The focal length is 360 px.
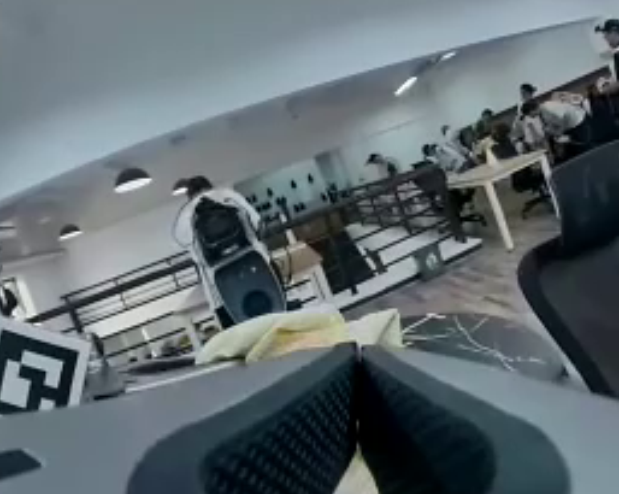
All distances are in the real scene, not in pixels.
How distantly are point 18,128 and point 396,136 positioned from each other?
5273 mm

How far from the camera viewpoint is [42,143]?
3.20 metres

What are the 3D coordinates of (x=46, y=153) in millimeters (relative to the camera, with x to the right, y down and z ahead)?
(-2700, -834, 3221)

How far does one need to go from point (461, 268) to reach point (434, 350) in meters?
3.05

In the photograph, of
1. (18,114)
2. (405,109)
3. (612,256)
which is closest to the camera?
(612,256)

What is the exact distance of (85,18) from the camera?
9.896ft

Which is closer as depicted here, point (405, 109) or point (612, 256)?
point (612, 256)

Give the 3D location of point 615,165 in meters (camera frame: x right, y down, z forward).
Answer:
(0.608, -0.138, 0.557)

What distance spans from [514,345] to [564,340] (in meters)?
0.12

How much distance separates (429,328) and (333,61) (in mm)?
3360

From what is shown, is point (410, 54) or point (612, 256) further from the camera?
point (410, 54)

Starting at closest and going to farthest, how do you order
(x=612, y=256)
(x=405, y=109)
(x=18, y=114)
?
(x=612, y=256)
(x=18, y=114)
(x=405, y=109)

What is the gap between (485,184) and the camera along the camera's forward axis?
3.29 meters

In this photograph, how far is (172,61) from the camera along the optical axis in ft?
10.72

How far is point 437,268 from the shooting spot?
12.089ft

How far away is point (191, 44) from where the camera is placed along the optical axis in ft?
10.72

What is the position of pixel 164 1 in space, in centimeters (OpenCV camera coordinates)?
(-160.5, -249.0, 313.4)

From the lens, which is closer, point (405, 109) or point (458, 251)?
point (458, 251)

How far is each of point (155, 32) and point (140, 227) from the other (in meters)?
3.25

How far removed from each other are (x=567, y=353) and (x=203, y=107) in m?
3.55

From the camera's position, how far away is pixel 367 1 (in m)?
3.45

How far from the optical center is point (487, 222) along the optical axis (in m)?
4.75

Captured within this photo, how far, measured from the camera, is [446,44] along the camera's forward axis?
3.64 metres
